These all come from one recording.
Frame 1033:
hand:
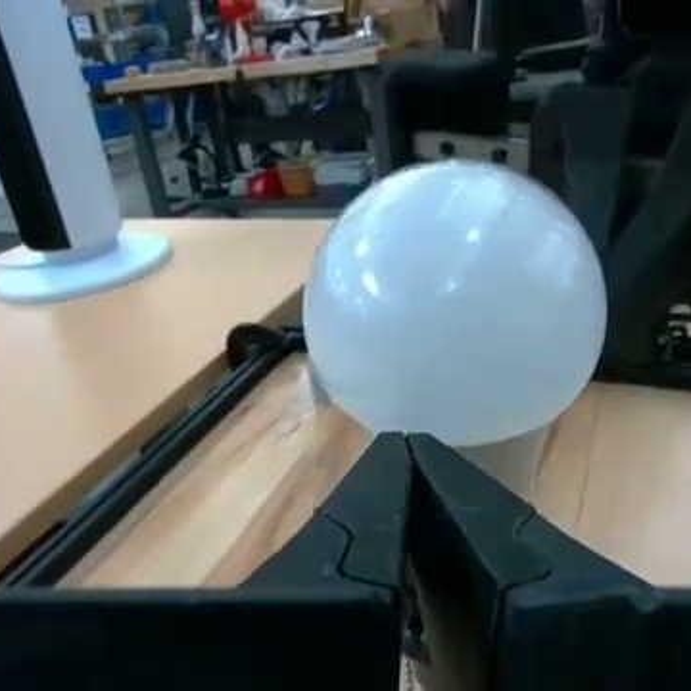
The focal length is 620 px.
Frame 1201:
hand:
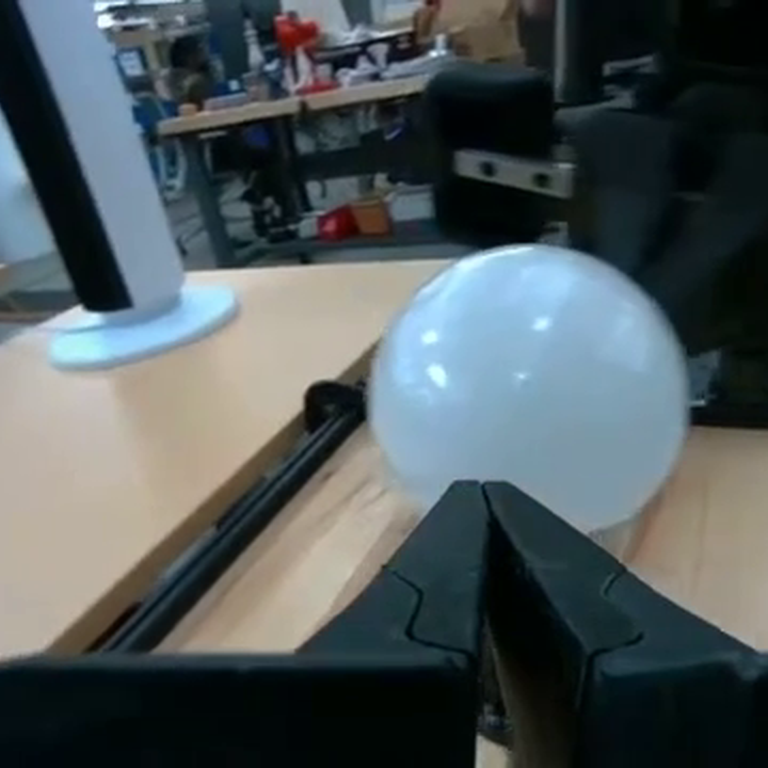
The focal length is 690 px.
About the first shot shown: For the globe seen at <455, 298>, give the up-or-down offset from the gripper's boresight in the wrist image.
Nudge it 2.7 cm up.
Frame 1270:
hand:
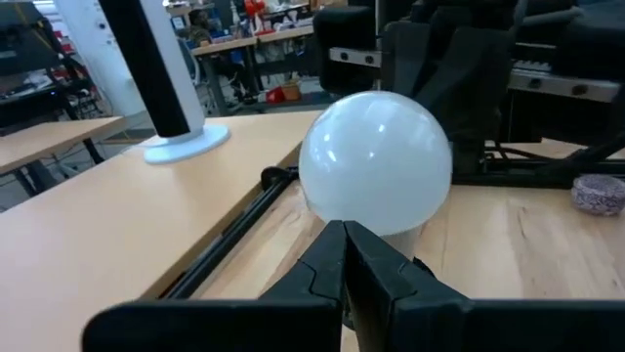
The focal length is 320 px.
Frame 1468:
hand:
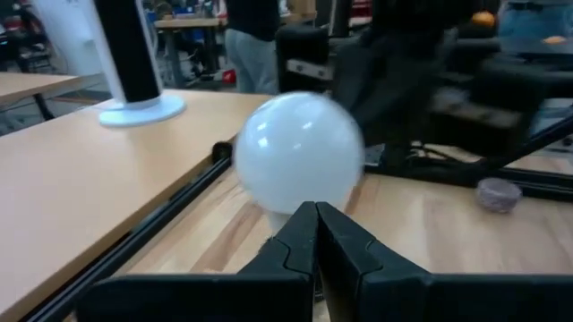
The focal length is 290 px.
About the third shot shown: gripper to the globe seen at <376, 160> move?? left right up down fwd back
Looks like 1.3 cm to the right, 2.1 cm up and 1.8 cm forward.
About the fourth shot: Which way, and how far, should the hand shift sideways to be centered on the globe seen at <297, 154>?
Roughly 0.7 cm to the left for the globe seen at <297, 154>.
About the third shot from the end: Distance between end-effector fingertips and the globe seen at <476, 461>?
approx 2.3 cm
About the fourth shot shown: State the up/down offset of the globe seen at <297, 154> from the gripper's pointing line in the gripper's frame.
Just 2.1 cm up.
